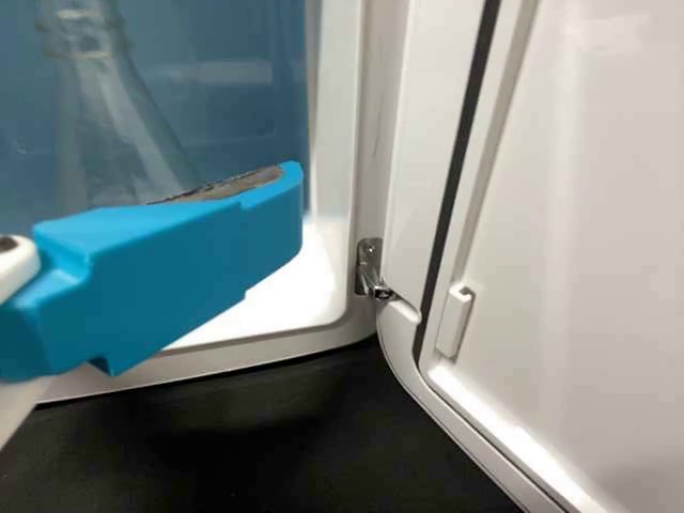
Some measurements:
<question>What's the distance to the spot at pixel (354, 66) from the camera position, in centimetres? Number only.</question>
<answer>16.7</answer>
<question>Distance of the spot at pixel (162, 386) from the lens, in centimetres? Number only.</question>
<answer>21.9</answer>
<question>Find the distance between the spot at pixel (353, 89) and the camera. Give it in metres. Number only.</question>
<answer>0.171</answer>
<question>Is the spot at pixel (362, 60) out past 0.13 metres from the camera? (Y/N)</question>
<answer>Y</answer>
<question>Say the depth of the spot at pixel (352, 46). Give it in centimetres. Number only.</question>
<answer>16.6</answer>
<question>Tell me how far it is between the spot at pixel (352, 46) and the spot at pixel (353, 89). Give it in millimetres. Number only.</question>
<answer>14</answer>
